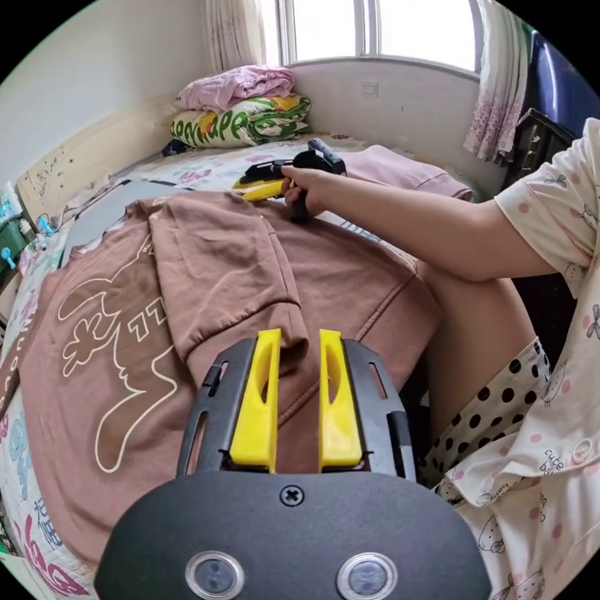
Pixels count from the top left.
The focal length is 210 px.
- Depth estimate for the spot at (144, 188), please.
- 775mm
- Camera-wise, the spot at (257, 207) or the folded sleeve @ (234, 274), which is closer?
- The folded sleeve @ (234, 274)
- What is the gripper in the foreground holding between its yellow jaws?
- It does not appear to be gripping anything, as its jaws are apart above the brown sweatshirt.
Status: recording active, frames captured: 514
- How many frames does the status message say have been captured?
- The status message says 514 frames have been captured.
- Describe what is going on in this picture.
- A person in light patterned clothing is using a hand-held gripper with yellow jaws near a brown sweatshirt laid out on a bed, with another similar gripper in the foreground and a window behind.
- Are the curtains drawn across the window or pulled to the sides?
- The curtains are pulled to the sides.
